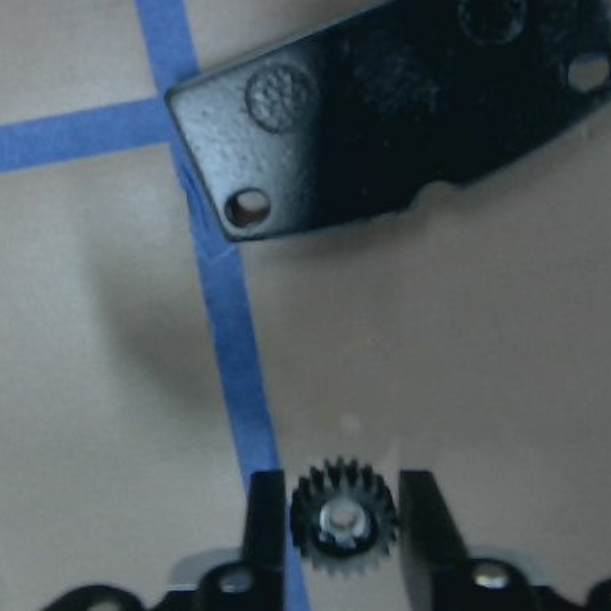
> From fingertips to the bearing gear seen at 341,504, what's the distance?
14 millimetres, roughly.
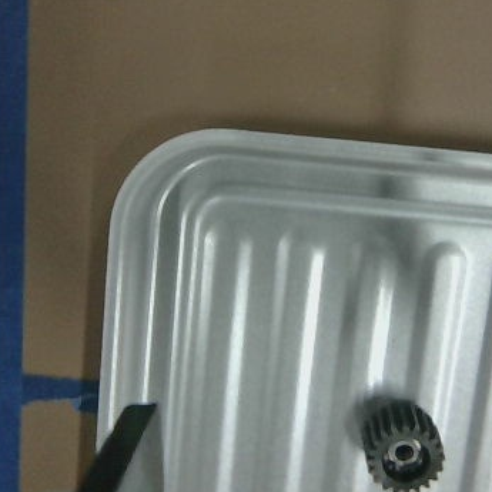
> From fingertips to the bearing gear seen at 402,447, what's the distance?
37 millimetres, roughly.
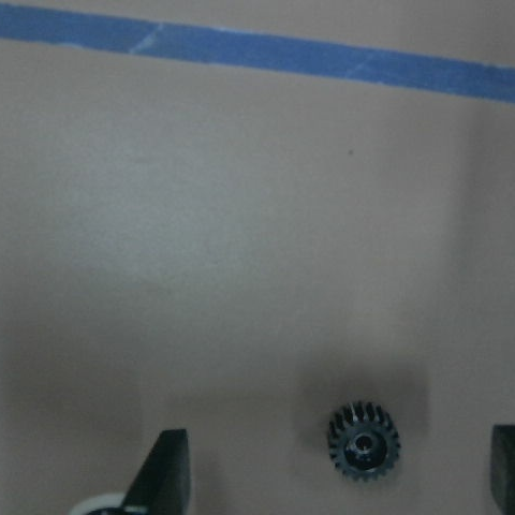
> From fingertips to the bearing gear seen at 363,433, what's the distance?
12 millimetres, roughly.
